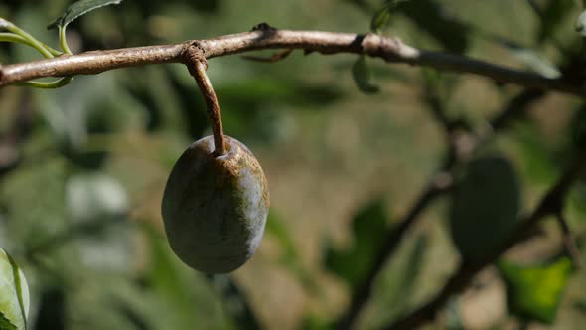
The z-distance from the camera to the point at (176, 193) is 34 centimetres.
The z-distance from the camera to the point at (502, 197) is 49 centimetres.
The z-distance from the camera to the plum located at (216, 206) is 33 centimetres.
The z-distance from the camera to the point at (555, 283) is 45 centimetres.
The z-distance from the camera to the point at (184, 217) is 34 centimetres.
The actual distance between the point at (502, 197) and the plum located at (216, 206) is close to 19 centimetres.
